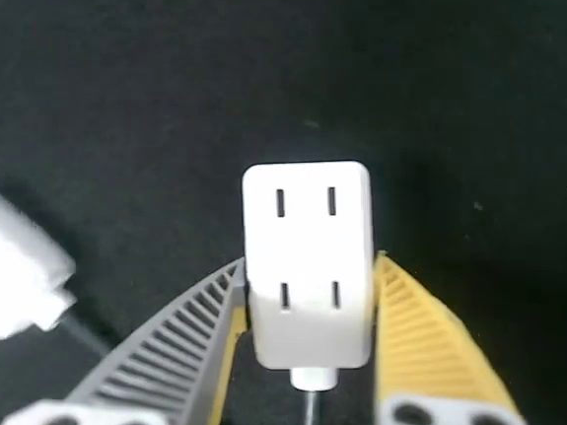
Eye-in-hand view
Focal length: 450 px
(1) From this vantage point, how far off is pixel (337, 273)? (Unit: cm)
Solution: 10.7 cm
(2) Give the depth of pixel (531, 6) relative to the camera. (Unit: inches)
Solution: 5.0 in
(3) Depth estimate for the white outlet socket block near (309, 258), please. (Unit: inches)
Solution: 4.2 in
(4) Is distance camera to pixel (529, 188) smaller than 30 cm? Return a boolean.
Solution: true
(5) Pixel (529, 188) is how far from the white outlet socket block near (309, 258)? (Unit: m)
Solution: 0.070 m
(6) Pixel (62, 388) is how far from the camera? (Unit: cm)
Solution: 15.8 cm
